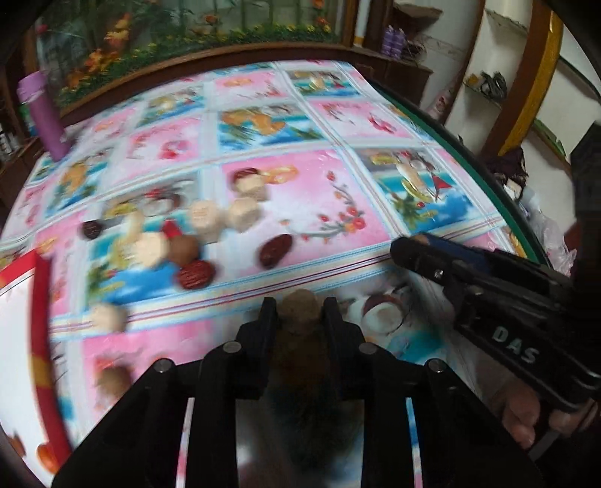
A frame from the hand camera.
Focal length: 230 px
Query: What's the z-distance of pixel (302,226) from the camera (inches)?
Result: Looking through the camera, pixel (302,226) is about 7.1 inches away.
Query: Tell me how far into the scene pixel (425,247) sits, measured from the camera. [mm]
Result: The estimated depth of pixel (425,247) from the camera is 113 millimetres.
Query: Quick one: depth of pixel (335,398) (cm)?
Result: Measured from the camera, pixel (335,398) is 11.3 centimetres away.
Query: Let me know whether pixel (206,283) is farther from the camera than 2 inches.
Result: yes
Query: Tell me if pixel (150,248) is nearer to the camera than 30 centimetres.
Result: yes
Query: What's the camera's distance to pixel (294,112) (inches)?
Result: From the lens, pixel (294,112) is about 11.4 inches away.
